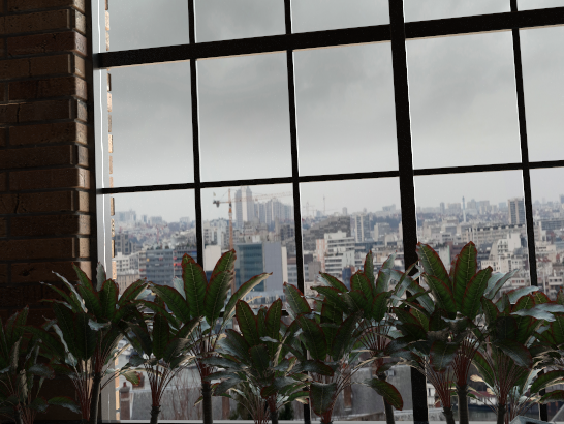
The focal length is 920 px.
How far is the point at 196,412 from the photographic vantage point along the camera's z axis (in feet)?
11.7

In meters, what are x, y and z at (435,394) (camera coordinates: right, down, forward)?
(0.55, 0.66, 3.42)

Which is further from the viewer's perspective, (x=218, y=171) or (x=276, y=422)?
(x=218, y=171)

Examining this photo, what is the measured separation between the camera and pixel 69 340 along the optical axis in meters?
3.16

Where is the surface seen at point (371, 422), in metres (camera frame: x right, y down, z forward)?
(0.30, 0.72, 3.22)

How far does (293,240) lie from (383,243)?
1.11ft

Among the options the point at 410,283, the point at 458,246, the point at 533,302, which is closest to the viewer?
the point at 533,302

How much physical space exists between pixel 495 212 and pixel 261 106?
0.96 meters

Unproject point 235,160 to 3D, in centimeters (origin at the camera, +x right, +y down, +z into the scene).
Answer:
(-18, -20, 358)

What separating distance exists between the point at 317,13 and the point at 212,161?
706mm

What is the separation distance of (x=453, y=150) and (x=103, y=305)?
140 cm

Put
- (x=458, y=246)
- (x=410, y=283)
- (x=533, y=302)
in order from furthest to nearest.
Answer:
(x=458, y=246), (x=410, y=283), (x=533, y=302)

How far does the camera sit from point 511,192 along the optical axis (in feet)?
11.2

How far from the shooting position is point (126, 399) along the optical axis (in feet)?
11.8

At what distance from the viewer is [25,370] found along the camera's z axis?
10.9ft

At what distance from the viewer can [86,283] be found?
10.2 feet

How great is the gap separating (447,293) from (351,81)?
1025 mm

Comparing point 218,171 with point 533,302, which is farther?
point 218,171

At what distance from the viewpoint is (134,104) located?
3.66m

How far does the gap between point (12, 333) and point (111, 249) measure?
0.60 metres

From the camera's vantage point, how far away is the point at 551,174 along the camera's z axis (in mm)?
3399

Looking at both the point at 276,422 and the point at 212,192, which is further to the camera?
the point at 212,192

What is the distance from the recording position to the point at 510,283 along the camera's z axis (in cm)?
340
